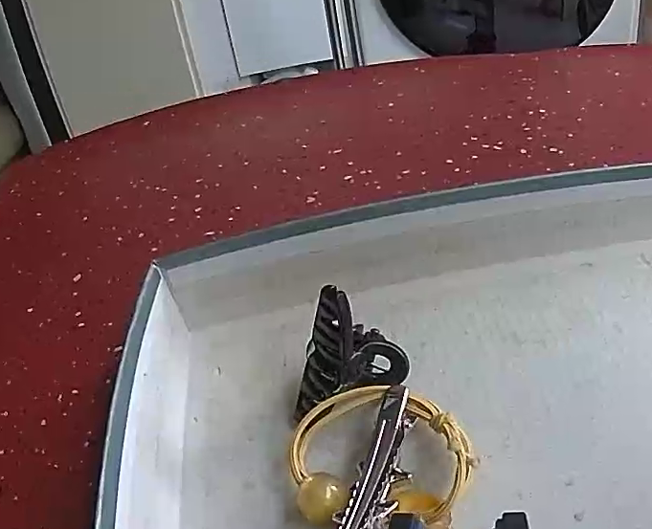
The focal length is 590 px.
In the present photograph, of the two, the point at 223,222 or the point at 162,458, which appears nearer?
the point at 162,458

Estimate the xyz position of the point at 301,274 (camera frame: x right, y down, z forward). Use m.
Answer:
(-0.009, 0.003, 0.211)

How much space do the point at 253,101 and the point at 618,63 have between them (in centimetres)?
25.5

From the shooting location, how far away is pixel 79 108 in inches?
38.02

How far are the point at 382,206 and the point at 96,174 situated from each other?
25.3 cm

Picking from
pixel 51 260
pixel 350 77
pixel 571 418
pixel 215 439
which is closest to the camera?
pixel 571 418

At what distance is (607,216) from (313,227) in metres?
0.108

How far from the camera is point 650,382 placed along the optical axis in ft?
0.517

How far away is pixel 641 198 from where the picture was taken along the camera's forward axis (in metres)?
0.200

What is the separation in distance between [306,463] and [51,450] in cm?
10.7

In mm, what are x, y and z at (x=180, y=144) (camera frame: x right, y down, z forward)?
(-97, -80, 375)

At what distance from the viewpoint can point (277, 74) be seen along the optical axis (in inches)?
49.32

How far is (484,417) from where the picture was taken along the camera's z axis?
163 millimetres

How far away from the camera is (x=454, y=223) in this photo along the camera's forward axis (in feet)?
0.668

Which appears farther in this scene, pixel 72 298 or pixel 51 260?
pixel 51 260

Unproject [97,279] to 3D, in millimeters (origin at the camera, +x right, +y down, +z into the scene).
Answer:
(-113, 3, 277)

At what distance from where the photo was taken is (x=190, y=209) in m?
0.305

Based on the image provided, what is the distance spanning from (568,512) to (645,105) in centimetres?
27.2

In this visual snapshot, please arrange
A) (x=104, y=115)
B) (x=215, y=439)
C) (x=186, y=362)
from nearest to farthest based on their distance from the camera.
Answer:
1. (x=215, y=439)
2. (x=186, y=362)
3. (x=104, y=115)

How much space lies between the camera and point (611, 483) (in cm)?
13.6

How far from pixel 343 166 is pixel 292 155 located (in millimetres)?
37

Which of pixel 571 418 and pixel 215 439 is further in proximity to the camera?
pixel 215 439

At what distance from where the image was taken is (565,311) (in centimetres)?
18.8
